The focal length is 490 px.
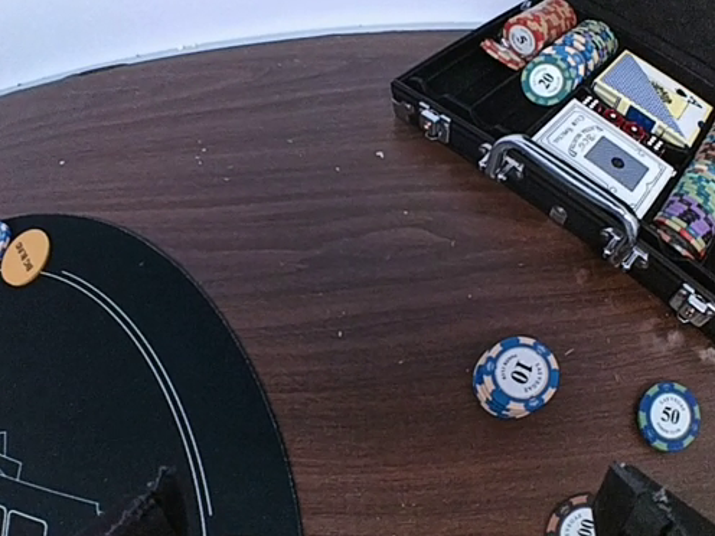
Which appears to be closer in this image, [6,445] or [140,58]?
[6,445]

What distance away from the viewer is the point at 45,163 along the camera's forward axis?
37.6 centimetres

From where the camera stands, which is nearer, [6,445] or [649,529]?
[649,529]

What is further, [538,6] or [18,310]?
[538,6]

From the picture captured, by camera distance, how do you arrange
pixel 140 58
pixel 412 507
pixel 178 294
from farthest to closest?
pixel 140 58 → pixel 178 294 → pixel 412 507

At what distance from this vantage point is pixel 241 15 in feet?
1.409

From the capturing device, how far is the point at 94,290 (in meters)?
0.300

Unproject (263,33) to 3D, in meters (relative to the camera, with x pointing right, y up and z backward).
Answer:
(-0.097, 0.232, -0.445)

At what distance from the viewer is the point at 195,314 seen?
0.934 feet

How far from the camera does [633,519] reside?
0.076m

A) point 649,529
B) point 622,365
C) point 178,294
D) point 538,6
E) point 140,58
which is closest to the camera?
point 649,529

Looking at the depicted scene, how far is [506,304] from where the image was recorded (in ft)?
0.898

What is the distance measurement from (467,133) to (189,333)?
0.216 meters

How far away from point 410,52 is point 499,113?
0.376 feet

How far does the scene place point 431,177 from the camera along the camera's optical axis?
0.325m

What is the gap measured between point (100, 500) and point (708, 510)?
1.104 ft

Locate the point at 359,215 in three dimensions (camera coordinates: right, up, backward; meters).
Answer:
(0.001, 0.034, -0.314)

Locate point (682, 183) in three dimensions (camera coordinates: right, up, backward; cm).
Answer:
(20.9, 5.3, -26.3)

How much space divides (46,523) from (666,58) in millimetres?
556

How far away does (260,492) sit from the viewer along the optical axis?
0.757ft

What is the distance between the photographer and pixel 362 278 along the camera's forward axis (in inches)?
11.46

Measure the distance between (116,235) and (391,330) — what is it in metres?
0.206

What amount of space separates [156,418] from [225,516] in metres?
0.068
